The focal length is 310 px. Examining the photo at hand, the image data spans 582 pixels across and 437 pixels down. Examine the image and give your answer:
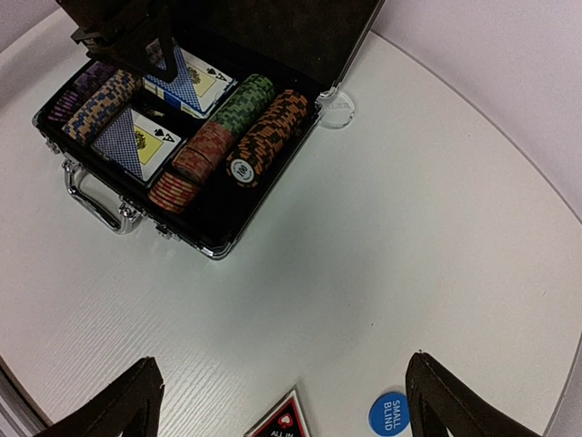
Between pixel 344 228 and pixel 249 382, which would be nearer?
pixel 249 382

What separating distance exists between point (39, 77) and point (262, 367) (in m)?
0.507

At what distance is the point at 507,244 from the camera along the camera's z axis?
0.360 m

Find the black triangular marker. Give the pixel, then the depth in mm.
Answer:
[284,422], 254 mm

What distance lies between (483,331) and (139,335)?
1.278 feet

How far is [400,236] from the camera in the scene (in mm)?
339

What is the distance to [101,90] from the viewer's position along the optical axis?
293 mm

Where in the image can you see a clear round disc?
(336, 107)

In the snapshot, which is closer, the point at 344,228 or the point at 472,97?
the point at 344,228

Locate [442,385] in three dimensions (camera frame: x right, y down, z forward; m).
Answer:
(0.044, 0.046, 0.070)

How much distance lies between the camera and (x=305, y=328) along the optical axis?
0.962 ft

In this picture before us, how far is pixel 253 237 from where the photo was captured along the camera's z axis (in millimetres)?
316

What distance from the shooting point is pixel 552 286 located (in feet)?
1.152

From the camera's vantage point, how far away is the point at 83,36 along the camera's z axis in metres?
0.219

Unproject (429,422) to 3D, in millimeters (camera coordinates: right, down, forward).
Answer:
(46, 64, 77)

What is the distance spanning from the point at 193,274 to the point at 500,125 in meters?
0.542

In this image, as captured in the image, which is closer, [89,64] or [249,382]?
[249,382]

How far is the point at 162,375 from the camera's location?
25.9 centimetres

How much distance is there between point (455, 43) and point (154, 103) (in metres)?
0.452
